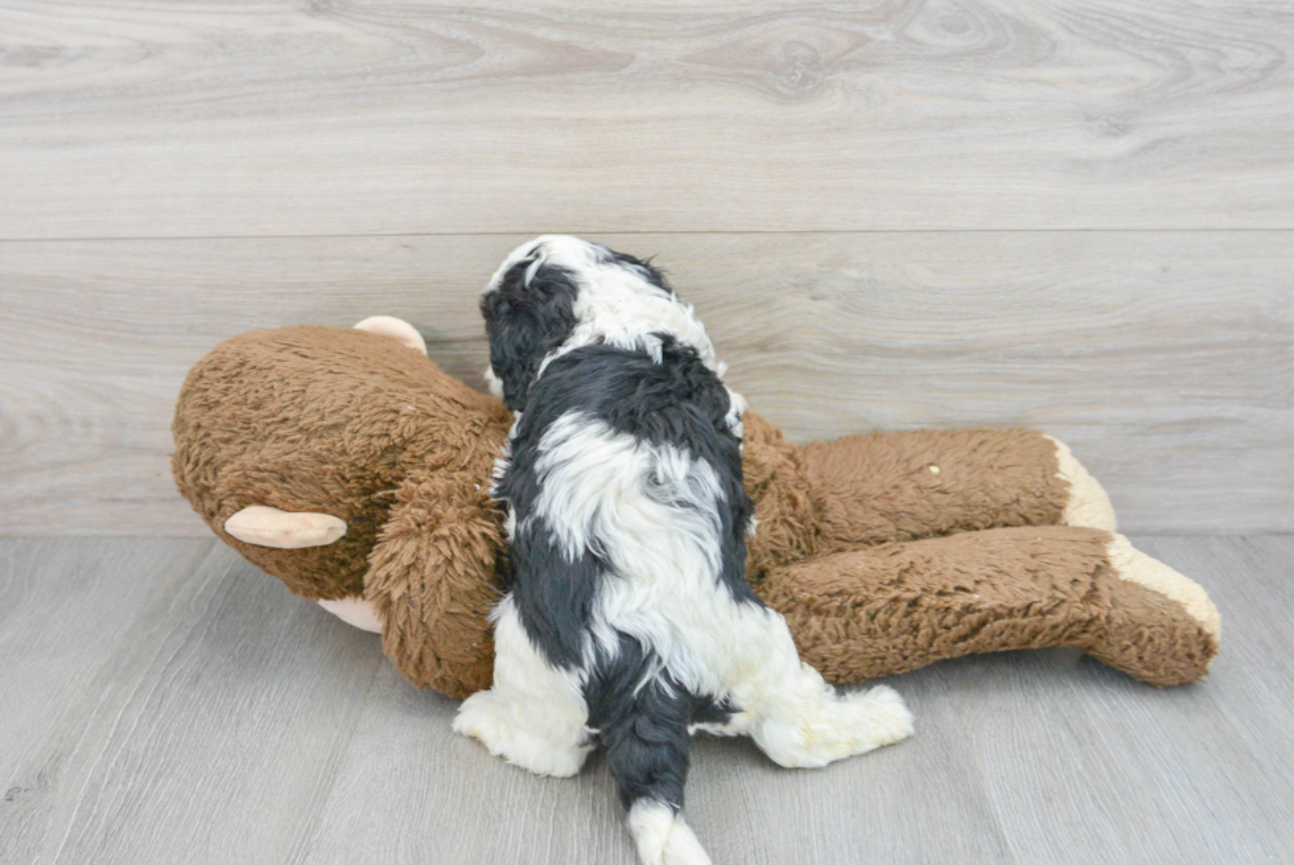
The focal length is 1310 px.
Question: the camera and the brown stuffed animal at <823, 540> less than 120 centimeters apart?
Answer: yes

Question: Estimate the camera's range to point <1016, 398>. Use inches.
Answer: 34.5 inches

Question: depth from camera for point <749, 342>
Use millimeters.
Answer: 854 millimeters

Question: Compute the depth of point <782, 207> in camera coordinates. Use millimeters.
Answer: 817 millimeters

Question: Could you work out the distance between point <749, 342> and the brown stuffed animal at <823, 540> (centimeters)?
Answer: 14.0 centimeters

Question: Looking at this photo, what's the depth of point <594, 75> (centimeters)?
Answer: 78.6 centimeters

